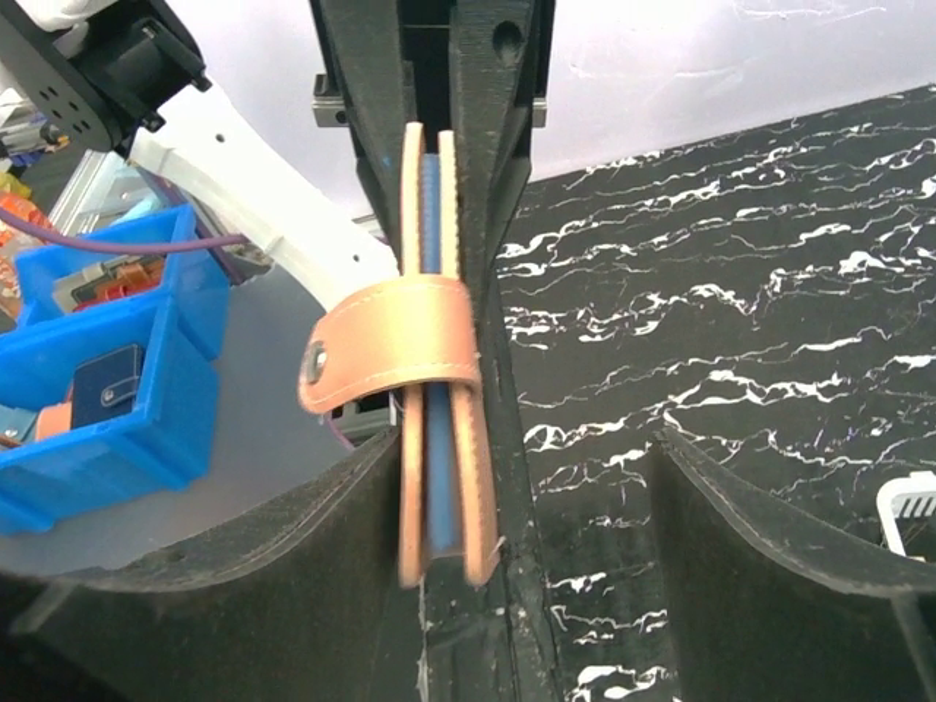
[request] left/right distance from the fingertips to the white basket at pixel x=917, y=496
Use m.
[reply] 0.272 m to the right
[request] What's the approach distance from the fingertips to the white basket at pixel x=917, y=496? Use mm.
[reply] 123 mm
